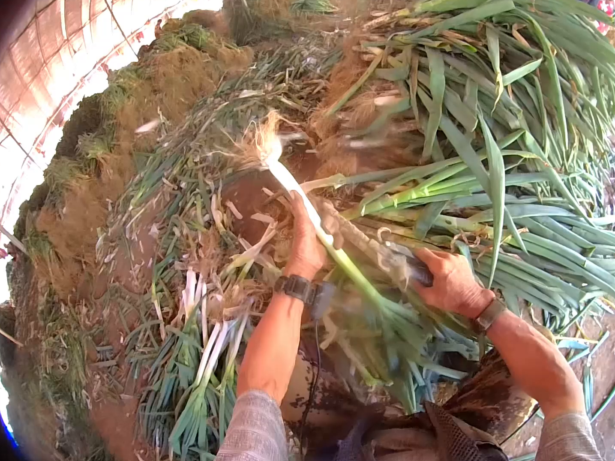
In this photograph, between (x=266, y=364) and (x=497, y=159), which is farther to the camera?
(x=497, y=159)

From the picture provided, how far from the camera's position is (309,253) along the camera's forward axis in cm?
43.9

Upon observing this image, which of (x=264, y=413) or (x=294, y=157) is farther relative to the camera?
(x=294, y=157)

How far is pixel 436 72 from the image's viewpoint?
1.459 feet

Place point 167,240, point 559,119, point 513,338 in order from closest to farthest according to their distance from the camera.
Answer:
point 513,338 → point 559,119 → point 167,240

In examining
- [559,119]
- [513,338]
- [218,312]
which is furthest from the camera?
[218,312]

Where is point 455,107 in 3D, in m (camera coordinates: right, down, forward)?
(0.300, -0.269, 0.451)

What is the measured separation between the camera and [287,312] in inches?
16.22

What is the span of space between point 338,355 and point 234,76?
236.7cm

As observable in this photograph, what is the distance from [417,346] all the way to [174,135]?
7.501 feet

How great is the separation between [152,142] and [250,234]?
53.13 inches

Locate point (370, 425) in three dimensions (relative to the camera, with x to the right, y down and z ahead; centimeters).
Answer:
(10.0, 37.2, 38.9)

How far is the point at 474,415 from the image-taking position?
311mm

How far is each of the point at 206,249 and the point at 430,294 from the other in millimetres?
1018

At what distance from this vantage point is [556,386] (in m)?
0.179

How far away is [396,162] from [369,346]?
606 millimetres

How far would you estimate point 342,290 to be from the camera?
0.902 metres

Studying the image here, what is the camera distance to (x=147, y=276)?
1331 millimetres

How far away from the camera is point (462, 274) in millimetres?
361

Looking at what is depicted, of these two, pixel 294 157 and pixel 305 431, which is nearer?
pixel 305 431

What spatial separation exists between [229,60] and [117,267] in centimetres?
197.9

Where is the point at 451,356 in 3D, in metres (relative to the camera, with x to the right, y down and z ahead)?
(0.460, 0.426, 0.706)

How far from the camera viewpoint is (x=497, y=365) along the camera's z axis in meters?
0.320
